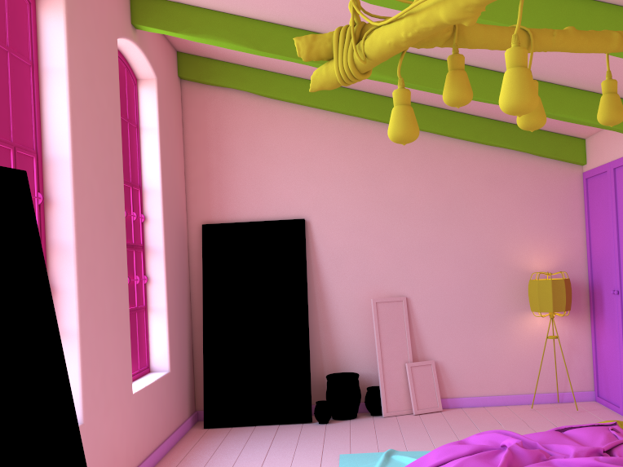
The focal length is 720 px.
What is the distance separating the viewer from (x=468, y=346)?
8007mm

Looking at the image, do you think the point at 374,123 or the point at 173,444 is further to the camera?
the point at 374,123

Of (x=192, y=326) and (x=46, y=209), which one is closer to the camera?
(x=46, y=209)

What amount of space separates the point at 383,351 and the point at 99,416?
11.7 feet

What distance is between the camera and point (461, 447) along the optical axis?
4.73 metres

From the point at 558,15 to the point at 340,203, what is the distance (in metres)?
4.03

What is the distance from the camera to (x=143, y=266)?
7.15 metres

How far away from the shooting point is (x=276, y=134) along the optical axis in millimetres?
8227

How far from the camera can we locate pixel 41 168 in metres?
4.87

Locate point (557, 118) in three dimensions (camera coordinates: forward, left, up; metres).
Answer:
(6.31, -2.17, 1.02)

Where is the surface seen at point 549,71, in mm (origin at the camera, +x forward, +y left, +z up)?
(5948, -1974, 1348)

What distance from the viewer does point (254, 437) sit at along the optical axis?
23.4 feet

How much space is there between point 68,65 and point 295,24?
6.95 ft

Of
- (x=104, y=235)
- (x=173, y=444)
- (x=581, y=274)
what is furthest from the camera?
(x=581, y=274)

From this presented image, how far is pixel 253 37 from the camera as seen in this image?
638 centimetres

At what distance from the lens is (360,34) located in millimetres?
2444

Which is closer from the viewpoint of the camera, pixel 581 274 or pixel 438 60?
pixel 438 60

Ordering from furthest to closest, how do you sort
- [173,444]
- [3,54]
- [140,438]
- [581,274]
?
[581,274], [173,444], [140,438], [3,54]

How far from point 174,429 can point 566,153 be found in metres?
5.10

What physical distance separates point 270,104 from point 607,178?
3734mm

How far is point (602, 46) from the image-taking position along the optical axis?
2618 millimetres

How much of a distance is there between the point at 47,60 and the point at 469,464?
3.77 meters

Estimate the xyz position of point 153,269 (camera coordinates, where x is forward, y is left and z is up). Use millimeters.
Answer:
(7172, 1541, -353)
